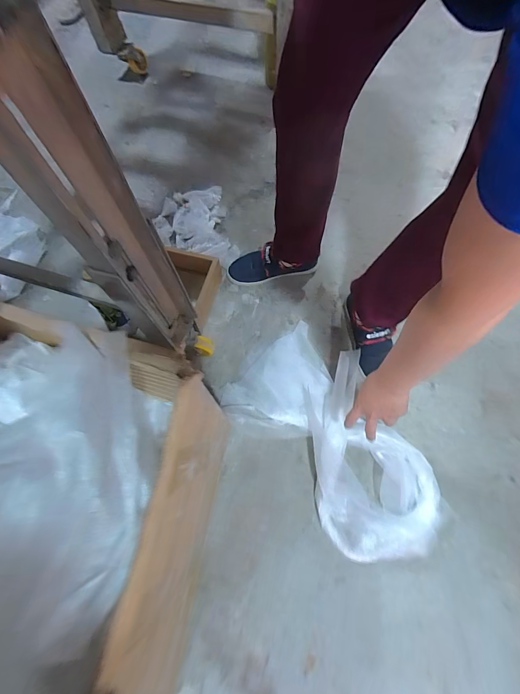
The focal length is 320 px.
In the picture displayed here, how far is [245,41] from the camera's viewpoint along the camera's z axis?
4.178 ft

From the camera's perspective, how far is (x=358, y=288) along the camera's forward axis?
0.73 meters

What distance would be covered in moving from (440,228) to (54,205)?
53.0 cm

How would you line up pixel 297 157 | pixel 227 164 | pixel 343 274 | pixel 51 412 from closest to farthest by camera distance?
1. pixel 51 412
2. pixel 297 157
3. pixel 343 274
4. pixel 227 164

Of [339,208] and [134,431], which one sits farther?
[339,208]

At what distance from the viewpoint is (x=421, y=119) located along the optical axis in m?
1.09

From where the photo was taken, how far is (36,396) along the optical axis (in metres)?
0.40

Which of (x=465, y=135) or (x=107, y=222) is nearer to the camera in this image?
(x=107, y=222)

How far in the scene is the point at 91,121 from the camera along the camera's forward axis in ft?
1.08

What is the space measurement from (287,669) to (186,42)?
1925mm

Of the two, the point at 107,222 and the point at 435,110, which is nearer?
the point at 107,222

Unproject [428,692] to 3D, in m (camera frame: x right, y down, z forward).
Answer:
(0.303, 0.621, 0.581)

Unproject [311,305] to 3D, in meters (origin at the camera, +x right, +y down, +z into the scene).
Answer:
(0.135, -0.110, 0.856)

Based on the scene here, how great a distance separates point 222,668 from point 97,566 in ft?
1.68

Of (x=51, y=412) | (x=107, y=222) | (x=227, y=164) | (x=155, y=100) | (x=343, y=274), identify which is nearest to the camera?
(x=51, y=412)

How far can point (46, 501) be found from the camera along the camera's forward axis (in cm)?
26.6

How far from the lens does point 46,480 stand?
268 mm

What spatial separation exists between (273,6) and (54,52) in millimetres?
1009

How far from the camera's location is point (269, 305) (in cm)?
86.1

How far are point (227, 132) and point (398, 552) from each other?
4.203ft

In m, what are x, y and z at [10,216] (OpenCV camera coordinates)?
(-0.722, -0.377, 0.940)

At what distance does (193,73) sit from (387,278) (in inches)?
46.85

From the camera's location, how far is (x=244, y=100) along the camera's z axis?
3.818ft
